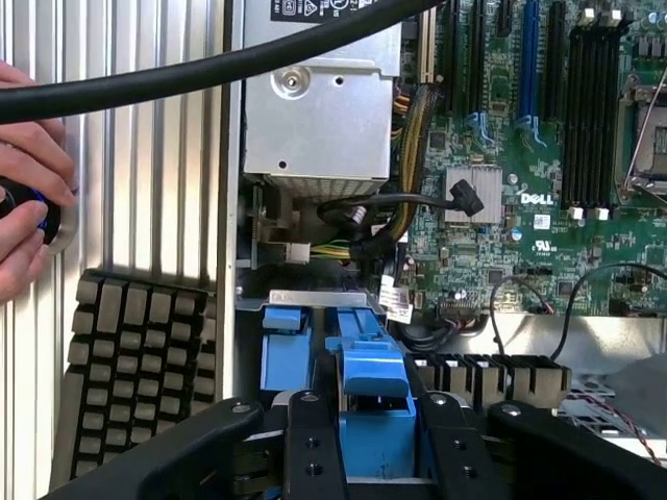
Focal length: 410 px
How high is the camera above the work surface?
343 millimeters
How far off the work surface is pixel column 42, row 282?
0 millimeters
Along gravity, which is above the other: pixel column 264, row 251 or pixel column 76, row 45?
pixel column 264, row 251
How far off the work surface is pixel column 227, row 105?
171 millimeters
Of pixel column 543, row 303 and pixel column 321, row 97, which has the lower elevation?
pixel column 543, row 303
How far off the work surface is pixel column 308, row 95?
167 millimeters
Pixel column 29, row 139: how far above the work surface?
68 millimeters
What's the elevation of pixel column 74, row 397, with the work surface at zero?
30 millimeters
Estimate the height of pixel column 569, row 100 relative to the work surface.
18 millimeters
